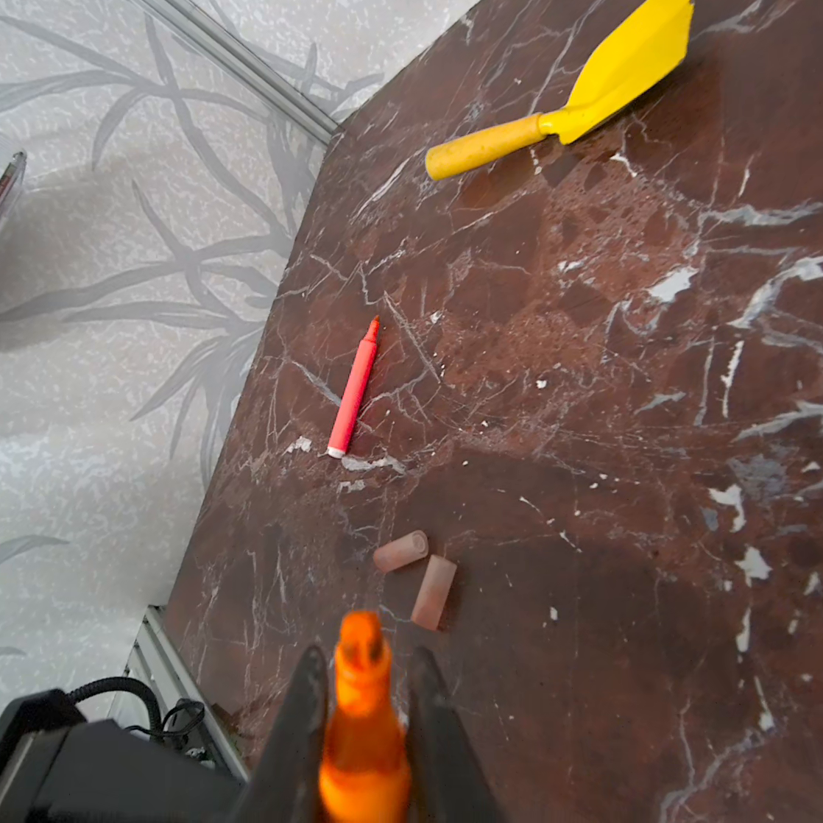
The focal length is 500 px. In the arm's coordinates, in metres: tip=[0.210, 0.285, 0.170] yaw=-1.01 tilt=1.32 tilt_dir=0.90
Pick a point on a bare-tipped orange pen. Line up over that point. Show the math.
Bare-tipped orange pen: at (365, 772)
Spot straight below the gripper: (723, 733)
Offset right in the image ≈ 0.021 m (measured parallel to the ground, though from here the point appears left of the landing spot)
Offset up in the image ≈ -0.017 m
Image right, in the arm's axes = (cos(yaw), sin(yaw)) = (cos(-1.01), sin(-1.01)) = (0.532, -0.847)
Image up, in the arm's axes = (-sin(yaw), cos(yaw)) = (0.847, 0.532)
Move = offset right * image right + offset up * image up = 0.021 * (0.532, -0.847) + (-0.017) * (0.847, 0.532) = (-0.003, -0.027) m
Goal = tip + move = (0.210, 0.285) + (-0.003, -0.027) = (0.207, 0.258) m
Length of the move = sqrt((-0.003)^2 + (-0.027)^2) = 0.027 m
Lined up to begin with (within 0.02 m)? 0.027 >= 0.02, so no
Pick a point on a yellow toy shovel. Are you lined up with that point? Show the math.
Yellow toy shovel: at (645, 48)
Spot straight below the gripper: (723, 733)
Offset right in the image ≈ 0.104 m (measured parallel to the ground, though from here the point appears left of the landing spot)
Offset up in the image ≈ 0.305 m
Image right, in the arm's axes = (cos(yaw), sin(yaw)) = (cos(-1.01), sin(-1.01)) = (0.532, -0.847)
Image up, in the arm's axes = (-sin(yaw), cos(yaw)) = (0.847, 0.532)
Move = offset right * image right + offset up * image up = 0.104 * (0.532, -0.847) + 0.305 * (0.847, 0.532) = (0.314, 0.074) m
Goal = tip + move = (0.210, 0.285) + (0.314, 0.074) = (0.524, 0.359) m
Length of the move = sqrt(0.314^2 + 0.074^2) = 0.323 m
Lined up (within 0.02 m)? 0.323 >= 0.02, so no
